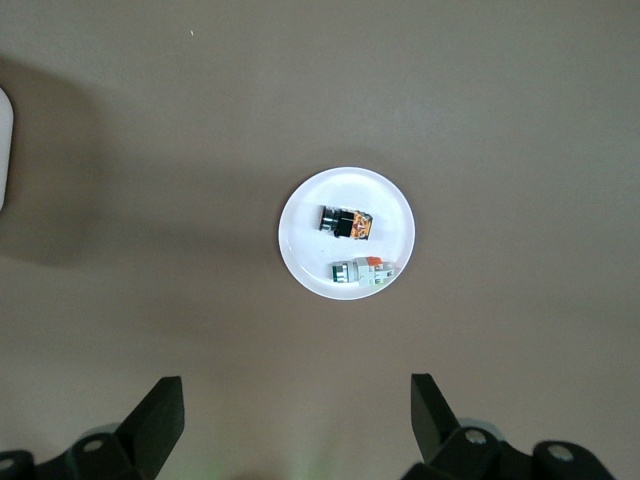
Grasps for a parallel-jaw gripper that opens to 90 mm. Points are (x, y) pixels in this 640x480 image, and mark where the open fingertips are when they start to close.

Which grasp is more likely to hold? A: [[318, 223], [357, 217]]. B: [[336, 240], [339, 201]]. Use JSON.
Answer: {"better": "B", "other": "finger_hits_object"}

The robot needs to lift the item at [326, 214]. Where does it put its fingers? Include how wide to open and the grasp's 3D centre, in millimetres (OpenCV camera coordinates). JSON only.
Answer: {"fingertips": [[340, 242], [348, 202]], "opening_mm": 57, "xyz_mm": [30, -26, 529]}

